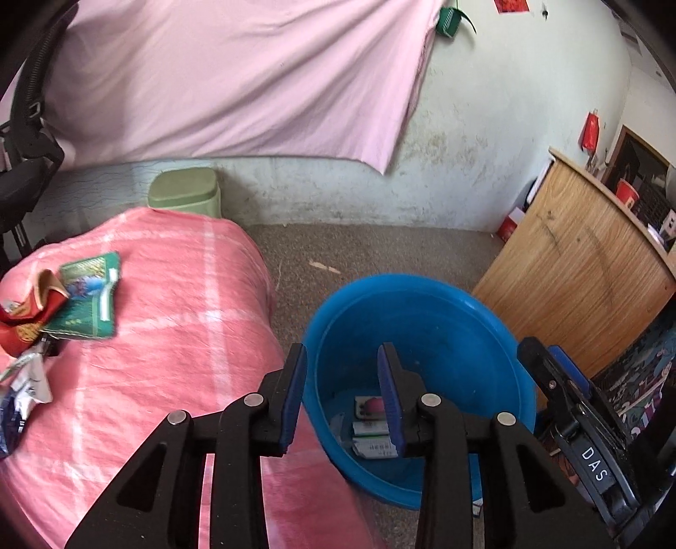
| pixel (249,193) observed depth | 932 mm. |
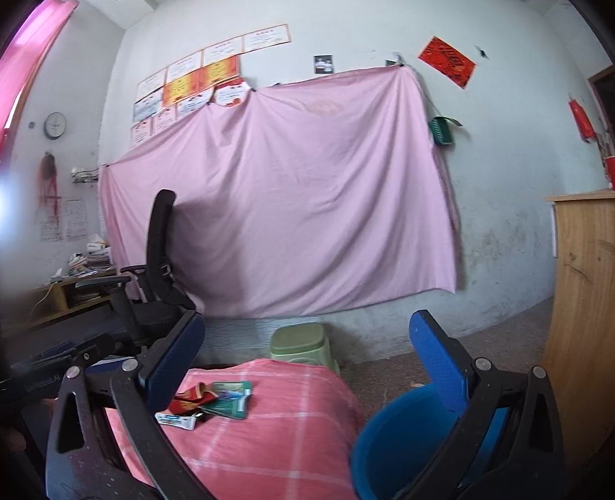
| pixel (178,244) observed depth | 1079 mm. |
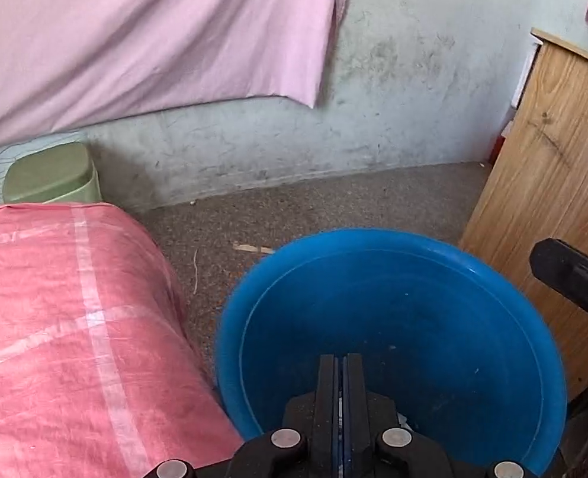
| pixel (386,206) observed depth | 1255 mm. |
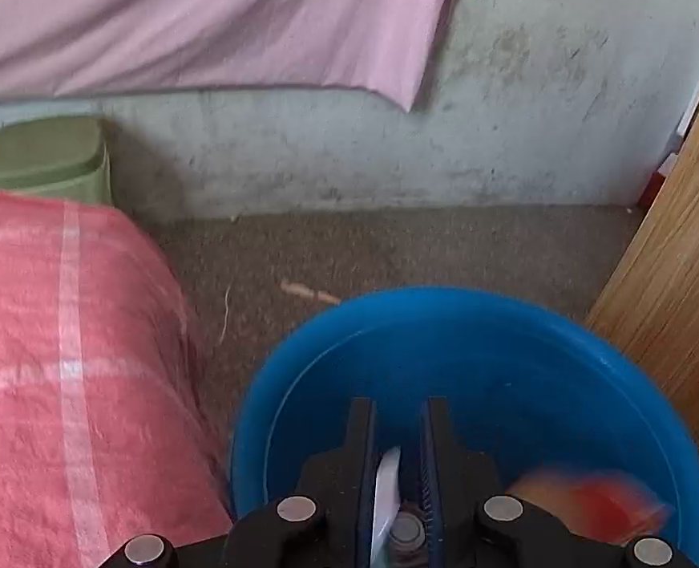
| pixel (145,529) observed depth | 124 mm. |
